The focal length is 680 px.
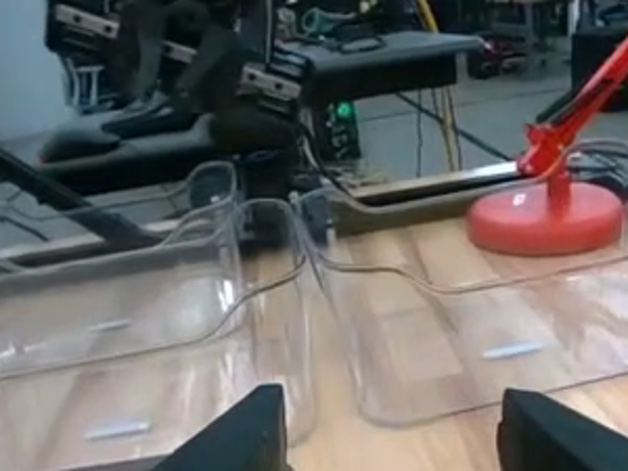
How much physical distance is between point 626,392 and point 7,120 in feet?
16.164

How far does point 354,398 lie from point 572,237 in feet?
0.907

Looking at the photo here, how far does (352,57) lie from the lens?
3.412 ft

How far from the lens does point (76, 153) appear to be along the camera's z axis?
1.059 meters

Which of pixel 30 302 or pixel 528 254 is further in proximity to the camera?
pixel 30 302

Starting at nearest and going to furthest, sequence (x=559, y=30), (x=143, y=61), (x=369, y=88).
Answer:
(x=143, y=61) < (x=369, y=88) < (x=559, y=30)

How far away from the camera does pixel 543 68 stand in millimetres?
4833

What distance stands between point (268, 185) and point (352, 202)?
0.091 meters

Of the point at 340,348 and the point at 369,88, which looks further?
the point at 369,88

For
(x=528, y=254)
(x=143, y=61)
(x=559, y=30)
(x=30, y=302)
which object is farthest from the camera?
(x=559, y=30)

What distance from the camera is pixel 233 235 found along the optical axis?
2.243 ft

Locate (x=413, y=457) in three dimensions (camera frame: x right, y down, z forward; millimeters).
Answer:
(54, 120, 358)

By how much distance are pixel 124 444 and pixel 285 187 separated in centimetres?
35.7

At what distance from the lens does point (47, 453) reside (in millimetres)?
419

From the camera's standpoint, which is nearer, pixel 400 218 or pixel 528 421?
pixel 528 421

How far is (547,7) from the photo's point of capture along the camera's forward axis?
4.696 m

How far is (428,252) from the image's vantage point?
637mm

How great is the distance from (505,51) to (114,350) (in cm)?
473.5

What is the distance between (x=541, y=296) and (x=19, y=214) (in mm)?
599

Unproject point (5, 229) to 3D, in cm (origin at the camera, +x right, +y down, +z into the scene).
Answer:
(-34.1, -0.6, 76.6)

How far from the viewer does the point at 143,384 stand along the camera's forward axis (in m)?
0.484

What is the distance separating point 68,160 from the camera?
1033 mm

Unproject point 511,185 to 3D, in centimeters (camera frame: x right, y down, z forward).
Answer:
(20.1, -5.0, 69.0)
